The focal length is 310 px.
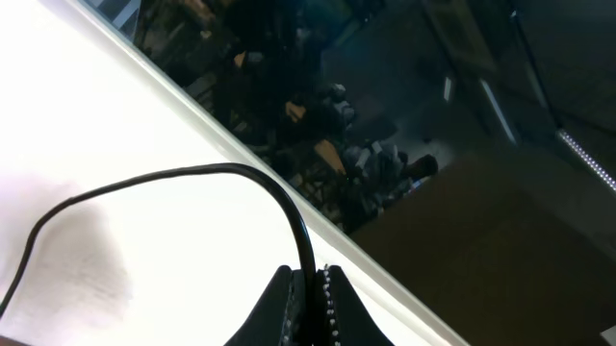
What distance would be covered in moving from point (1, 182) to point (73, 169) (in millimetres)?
64

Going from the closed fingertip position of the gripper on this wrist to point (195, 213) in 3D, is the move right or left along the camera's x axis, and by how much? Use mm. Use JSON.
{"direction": "left", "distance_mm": 121}

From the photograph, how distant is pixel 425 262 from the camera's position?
869 mm

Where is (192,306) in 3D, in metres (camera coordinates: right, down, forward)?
(-0.150, 0.169, 0.397)

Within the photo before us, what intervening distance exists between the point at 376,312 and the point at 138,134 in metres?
0.407

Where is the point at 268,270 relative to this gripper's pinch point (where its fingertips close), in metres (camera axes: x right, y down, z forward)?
(-0.052, 0.086, 0.291)

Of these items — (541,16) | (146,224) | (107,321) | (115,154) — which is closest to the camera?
(115,154)

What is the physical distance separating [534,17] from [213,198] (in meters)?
0.951

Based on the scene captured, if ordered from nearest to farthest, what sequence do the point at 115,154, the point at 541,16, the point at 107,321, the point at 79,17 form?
1. the point at 79,17
2. the point at 115,154
3. the point at 107,321
4. the point at 541,16

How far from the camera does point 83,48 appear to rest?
9.93 inches

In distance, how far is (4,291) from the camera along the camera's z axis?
344 mm

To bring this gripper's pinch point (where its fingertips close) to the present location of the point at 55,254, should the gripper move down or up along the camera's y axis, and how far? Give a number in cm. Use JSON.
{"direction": "down", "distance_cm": 5.2}

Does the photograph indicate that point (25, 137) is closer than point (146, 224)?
Yes

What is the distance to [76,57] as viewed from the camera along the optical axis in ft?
0.831

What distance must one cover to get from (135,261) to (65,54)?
220mm

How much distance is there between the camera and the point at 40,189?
29.5cm

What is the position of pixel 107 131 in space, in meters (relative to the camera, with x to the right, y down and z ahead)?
(-0.184, -0.038, 0.280)

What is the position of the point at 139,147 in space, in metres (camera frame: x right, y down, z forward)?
(-0.161, -0.025, 0.291)

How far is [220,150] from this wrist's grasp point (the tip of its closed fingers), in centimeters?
24.4

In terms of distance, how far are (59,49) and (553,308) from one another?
3.581 feet

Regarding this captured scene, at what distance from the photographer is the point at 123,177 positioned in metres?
0.303

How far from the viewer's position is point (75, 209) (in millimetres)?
309

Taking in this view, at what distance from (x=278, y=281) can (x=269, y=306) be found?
0.044 feet

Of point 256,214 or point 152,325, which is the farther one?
point 152,325

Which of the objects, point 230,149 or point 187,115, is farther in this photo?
point 230,149

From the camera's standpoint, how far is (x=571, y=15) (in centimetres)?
81.7

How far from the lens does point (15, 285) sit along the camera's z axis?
1.126 feet
